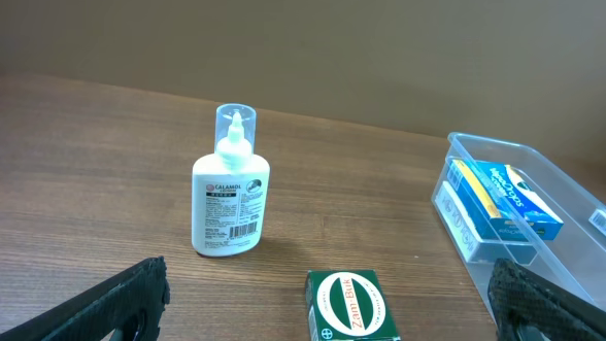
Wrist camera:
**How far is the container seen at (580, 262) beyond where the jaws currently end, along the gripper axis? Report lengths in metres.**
The container seen at (580, 262) is 0.206 m ahead.

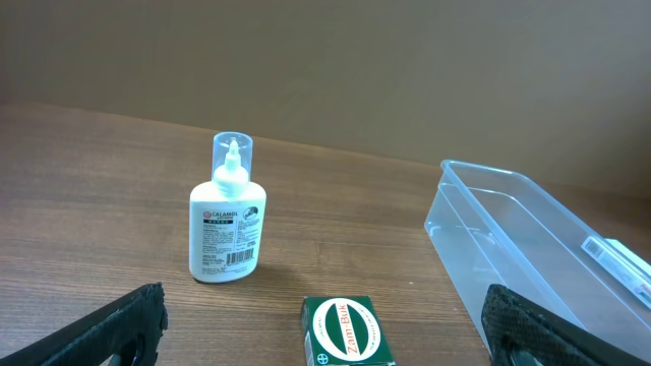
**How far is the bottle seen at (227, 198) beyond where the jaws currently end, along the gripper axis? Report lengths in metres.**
The bottle seen at (227, 198) is 0.159 m ahead.

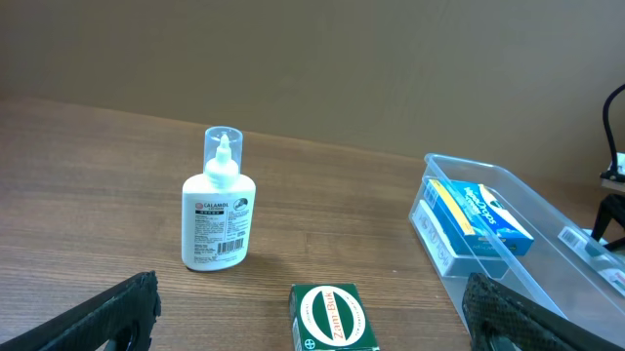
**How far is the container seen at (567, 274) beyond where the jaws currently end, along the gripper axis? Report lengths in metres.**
The container seen at (567, 274) is 0.192 m ahead.

